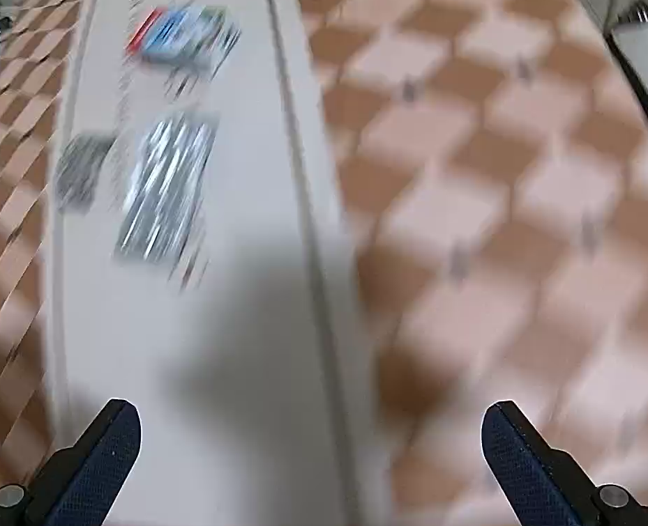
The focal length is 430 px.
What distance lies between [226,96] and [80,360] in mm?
224

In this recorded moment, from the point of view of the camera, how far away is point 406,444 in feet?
0.685

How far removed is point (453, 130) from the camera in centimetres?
26.1

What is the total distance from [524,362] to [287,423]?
132mm

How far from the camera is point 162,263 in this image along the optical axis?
0.889ft

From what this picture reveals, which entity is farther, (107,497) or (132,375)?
(132,375)

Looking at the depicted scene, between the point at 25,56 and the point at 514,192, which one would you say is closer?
the point at 514,192

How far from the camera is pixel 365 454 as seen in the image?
0.699 feet

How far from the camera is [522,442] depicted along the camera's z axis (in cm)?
8.8

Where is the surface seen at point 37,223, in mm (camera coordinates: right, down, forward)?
(-253, -39, 320)

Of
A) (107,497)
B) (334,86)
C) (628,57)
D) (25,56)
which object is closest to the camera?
(107,497)

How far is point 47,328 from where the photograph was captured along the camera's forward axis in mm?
291

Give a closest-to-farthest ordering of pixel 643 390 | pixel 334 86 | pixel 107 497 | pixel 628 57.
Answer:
pixel 107 497, pixel 643 390, pixel 334 86, pixel 628 57

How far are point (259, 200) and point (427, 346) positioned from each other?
0.435 ft

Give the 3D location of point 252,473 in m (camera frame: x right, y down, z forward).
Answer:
(-0.041, 0.122, 0.226)

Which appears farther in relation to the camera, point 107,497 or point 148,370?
point 148,370

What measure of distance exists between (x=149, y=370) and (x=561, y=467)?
0.809ft

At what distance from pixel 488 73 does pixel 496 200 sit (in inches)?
4.23

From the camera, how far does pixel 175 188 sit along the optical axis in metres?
0.281

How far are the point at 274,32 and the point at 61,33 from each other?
1.049 feet

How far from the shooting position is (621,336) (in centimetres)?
19.1

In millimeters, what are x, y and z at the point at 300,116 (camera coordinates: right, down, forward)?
(-15, -99, 280)

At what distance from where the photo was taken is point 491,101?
26.4 centimetres
